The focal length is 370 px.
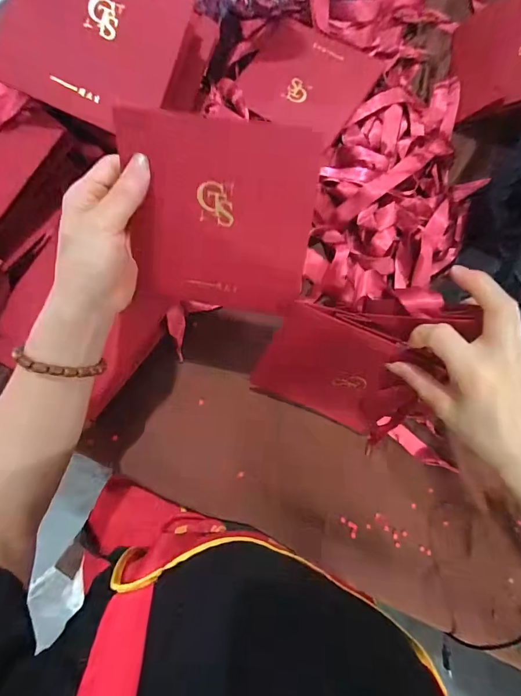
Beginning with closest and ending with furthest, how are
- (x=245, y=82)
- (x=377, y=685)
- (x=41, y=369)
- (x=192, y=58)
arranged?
(x=41, y=369)
(x=377, y=685)
(x=192, y=58)
(x=245, y=82)

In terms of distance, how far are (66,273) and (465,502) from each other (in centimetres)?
45.0

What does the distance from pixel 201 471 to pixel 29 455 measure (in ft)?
0.755

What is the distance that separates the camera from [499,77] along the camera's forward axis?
0.434m

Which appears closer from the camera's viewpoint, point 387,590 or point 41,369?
point 41,369

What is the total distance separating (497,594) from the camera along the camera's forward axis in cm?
39.0

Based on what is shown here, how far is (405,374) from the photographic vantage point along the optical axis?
0.301 metres

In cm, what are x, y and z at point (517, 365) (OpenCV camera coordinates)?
(17.4, 1.2, 24.7)

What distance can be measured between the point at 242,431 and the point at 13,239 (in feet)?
1.108

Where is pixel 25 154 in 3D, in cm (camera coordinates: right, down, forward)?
(-22.6, -18.5, 35.2)

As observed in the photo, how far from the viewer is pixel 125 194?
0.252 meters

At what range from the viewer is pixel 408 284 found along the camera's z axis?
16.71 inches

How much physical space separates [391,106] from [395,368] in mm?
323

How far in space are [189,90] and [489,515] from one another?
0.555m

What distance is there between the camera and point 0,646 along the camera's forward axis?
16.5 centimetres

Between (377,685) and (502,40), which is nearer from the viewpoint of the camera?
(377,685)

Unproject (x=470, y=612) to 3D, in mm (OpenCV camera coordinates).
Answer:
(220, 277, 384)

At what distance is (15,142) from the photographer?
0.351 meters

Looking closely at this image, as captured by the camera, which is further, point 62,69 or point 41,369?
point 62,69

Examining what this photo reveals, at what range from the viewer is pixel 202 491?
1.496 ft

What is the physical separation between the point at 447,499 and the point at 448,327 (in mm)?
249

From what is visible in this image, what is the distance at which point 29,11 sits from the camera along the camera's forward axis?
1.034 feet

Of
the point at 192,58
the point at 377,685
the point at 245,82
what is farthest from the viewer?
the point at 245,82
